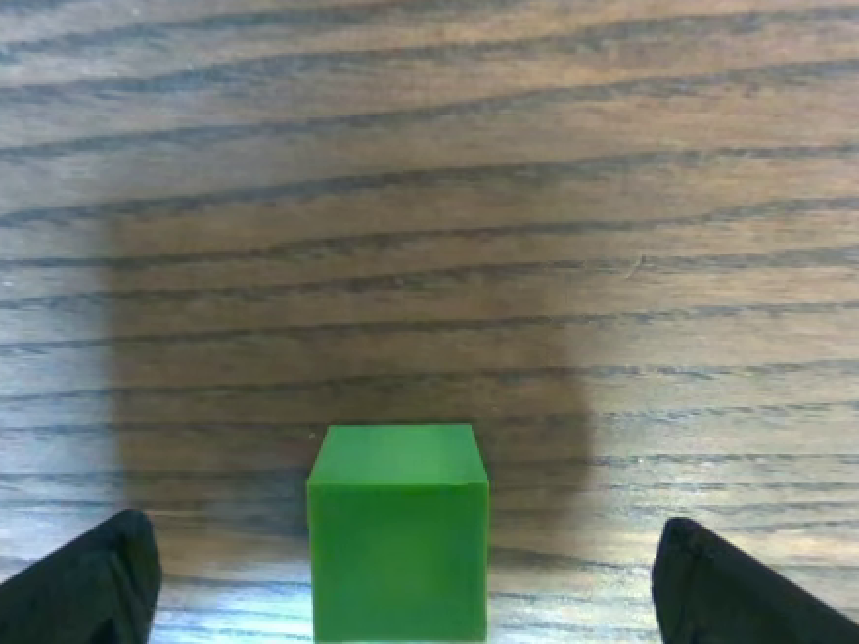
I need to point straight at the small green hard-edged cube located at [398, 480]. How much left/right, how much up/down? 1 mm to the left, 12 mm up.
